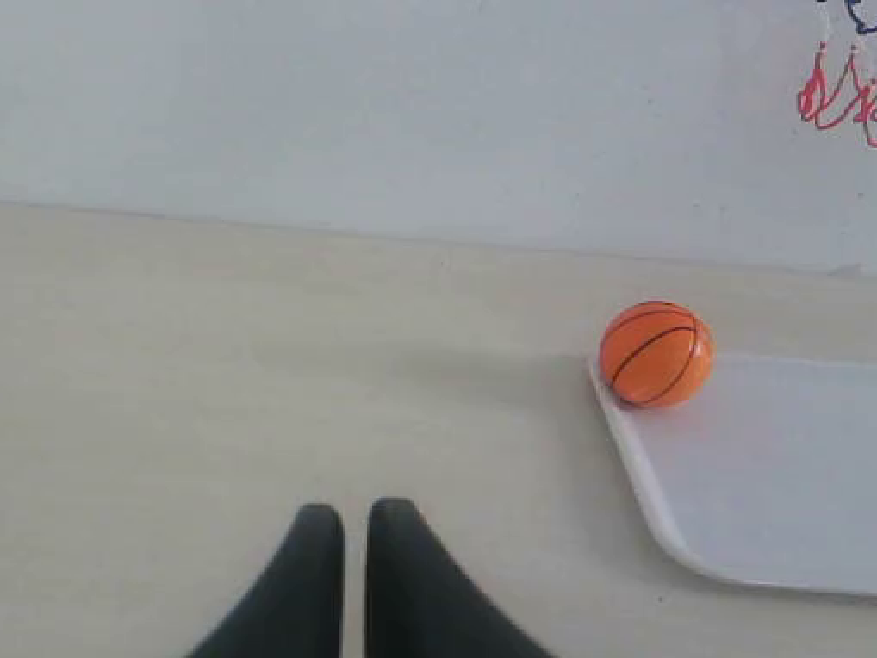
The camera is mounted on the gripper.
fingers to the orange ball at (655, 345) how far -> 38.1 centimeters.
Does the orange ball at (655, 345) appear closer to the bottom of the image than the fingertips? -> No.
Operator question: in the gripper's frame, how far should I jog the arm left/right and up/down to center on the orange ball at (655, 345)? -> Right: 16.1 centimeters, then down: 7.5 centimeters.
